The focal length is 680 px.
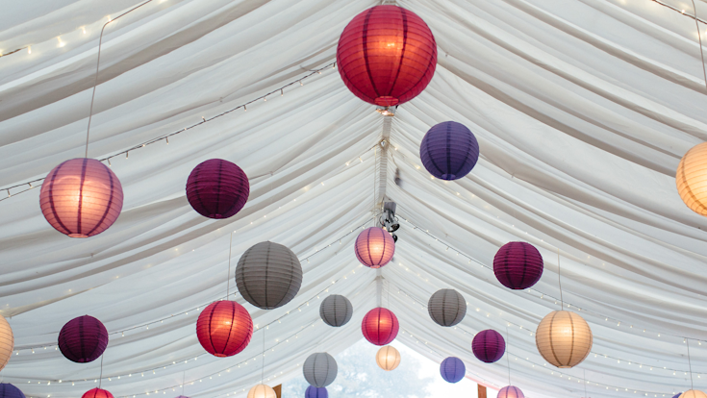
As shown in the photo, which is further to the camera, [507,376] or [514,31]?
[507,376]

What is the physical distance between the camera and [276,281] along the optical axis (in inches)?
160

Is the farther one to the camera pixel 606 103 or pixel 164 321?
pixel 164 321

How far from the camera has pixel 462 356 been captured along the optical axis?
964cm

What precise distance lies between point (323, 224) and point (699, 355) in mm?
4074

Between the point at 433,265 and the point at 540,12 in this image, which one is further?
the point at 433,265

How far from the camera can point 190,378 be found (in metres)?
8.57

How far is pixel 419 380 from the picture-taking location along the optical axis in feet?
35.4

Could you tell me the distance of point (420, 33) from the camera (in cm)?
248

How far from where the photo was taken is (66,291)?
5082 mm

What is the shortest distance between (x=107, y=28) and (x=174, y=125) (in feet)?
2.88

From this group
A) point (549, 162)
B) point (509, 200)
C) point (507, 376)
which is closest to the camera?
point (549, 162)

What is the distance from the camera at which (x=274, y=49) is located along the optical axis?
3.74 meters

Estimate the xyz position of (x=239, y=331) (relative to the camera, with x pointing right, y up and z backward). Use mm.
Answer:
(-772, -894, -4574)

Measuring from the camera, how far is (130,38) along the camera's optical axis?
3.09 m

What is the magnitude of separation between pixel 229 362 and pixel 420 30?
6930 mm

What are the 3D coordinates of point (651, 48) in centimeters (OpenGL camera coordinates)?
(137, 69, -310)

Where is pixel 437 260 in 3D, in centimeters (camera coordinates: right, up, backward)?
(91, -66, -732)

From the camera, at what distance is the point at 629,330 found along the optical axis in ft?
20.9

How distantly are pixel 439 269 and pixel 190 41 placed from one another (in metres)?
4.82

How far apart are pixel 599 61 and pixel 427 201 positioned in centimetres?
306

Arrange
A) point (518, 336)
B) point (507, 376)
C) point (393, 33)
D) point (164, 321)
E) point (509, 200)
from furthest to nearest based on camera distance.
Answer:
point (507, 376), point (518, 336), point (164, 321), point (509, 200), point (393, 33)

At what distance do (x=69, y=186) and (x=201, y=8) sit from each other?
100cm
